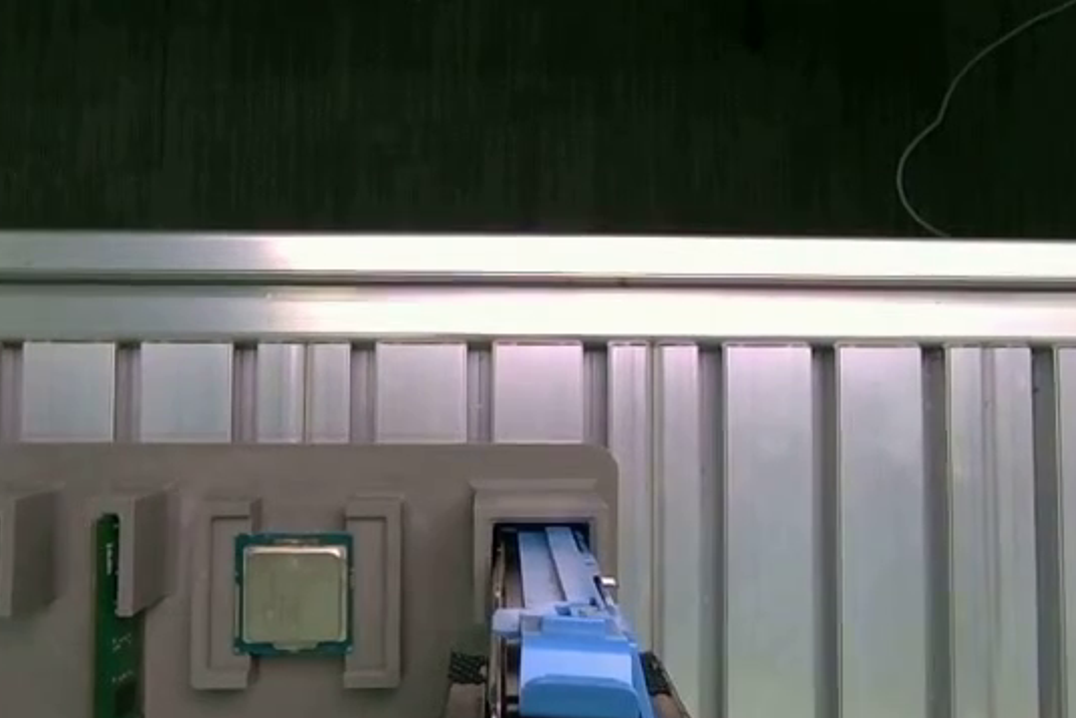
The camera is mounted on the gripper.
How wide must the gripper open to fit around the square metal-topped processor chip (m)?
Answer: About 0.035 m across.
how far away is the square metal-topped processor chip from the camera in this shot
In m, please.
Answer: Close to 0.244 m.
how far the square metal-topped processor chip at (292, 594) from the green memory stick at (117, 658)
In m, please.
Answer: It's about 0.056 m.
